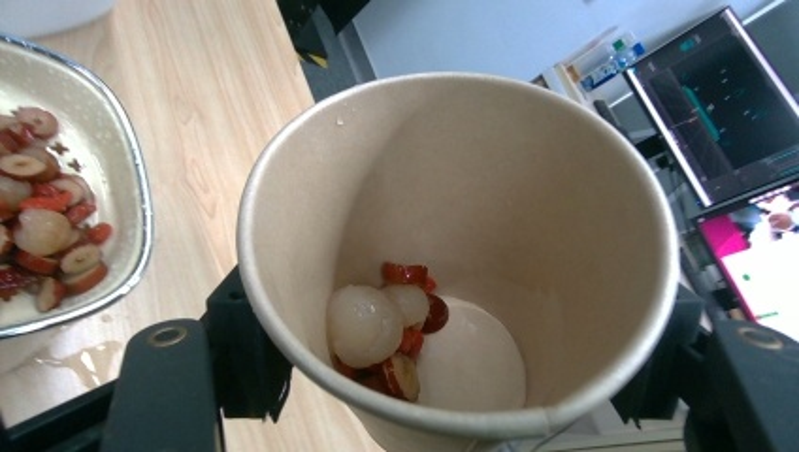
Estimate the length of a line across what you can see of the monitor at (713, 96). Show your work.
Actual span ≈ 61.4 cm
Edges: (678, 36), (768, 188)
Span in pixels = √((768 − 678)² + (188 − 36)²) = 177 px
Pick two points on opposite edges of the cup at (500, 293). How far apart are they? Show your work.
Actual span ≈ 7.4 cm
Edges: (313, 106), (605, 398)
Span in pixels = √((605 − 313)² + (398 − 106)²) = 413 px
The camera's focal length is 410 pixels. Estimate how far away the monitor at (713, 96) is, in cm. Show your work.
Distance = focal length × actual span / span in pixels = 410 × 61.4 / 177 = 142.2 cm
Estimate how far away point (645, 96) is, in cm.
155.3
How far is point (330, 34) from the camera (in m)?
1.817
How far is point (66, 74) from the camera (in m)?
0.205
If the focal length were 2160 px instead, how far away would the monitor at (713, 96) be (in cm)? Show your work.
Distance = focal length × actual span / span in pixels = 2160 × 61.4 / 177 = 749.3 cm
